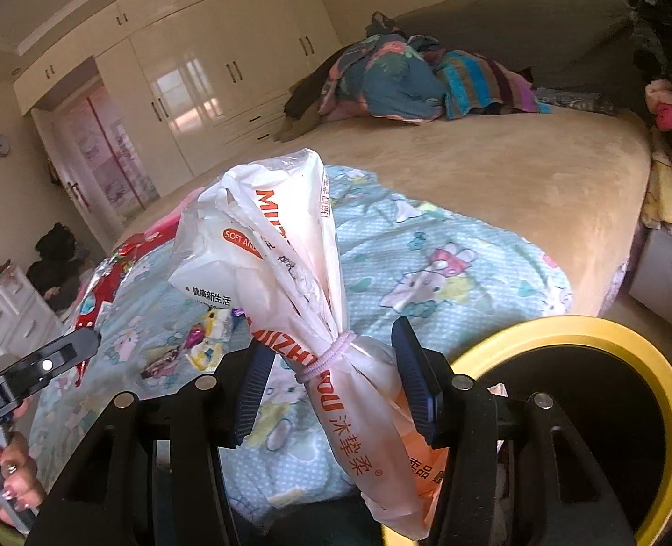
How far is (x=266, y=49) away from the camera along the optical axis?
7.005 feet

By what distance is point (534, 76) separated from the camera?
88.5 cm

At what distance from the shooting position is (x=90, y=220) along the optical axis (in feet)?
6.593

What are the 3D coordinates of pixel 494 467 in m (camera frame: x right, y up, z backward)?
(0.035, -0.043, -0.045)

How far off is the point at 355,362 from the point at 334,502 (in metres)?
0.207

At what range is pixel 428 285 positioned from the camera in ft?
1.000

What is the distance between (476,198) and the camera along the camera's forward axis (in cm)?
44.3

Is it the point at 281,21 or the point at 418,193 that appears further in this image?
the point at 281,21

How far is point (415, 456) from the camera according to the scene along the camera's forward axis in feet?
0.284

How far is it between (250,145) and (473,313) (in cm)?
282.8

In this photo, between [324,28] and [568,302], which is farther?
[324,28]

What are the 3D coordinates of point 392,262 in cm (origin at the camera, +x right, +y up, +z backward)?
(7.1, 1.4, -35.8)

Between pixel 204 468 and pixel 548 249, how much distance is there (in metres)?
0.417

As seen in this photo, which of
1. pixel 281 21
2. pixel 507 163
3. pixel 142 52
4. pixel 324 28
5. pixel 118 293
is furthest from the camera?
pixel 324 28

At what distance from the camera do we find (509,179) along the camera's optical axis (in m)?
0.454

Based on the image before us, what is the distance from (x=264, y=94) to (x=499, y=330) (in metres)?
2.916

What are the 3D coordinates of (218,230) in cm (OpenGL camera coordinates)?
(-4.5, 1.6, -10.4)

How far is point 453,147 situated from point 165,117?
2.613 m

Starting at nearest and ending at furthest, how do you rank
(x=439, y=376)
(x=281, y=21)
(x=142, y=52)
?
(x=439, y=376), (x=142, y=52), (x=281, y=21)

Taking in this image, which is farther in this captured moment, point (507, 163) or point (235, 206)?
point (507, 163)

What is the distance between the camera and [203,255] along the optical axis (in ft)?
0.342

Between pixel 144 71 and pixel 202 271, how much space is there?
299.4 cm

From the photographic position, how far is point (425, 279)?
0.314m
